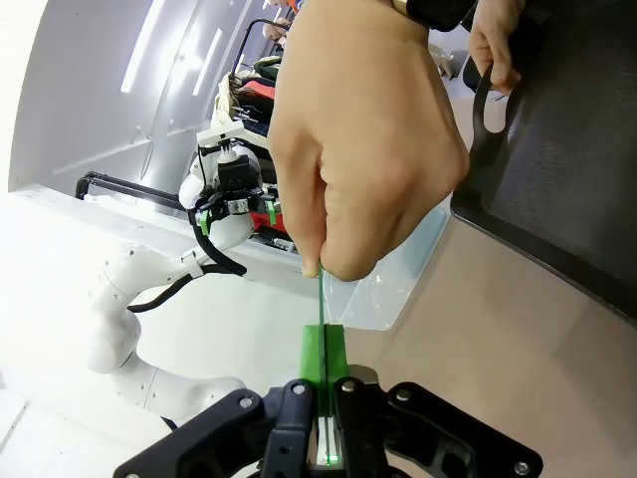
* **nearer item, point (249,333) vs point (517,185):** Point (517,185)
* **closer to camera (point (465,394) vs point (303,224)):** Point (303,224)
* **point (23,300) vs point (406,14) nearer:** Point (406,14)
